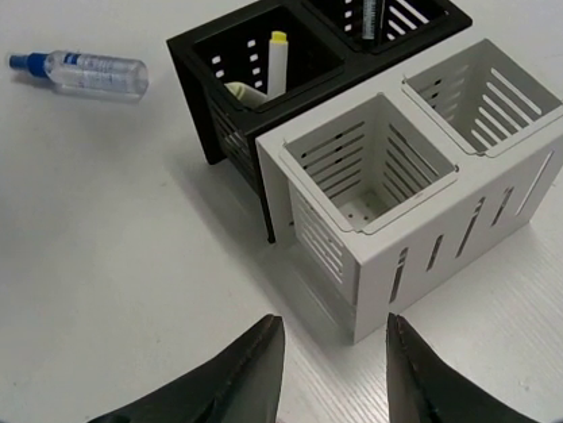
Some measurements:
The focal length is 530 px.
Is the gripper currently to the right of the black organiser at pixel (319, 11), so that it must move left? True or false?
Answer: True.
Quick sanity check: is the white organiser at pixel (400, 180) closer than 0.51 m to the end effector tips? True or false?
Answer: True.
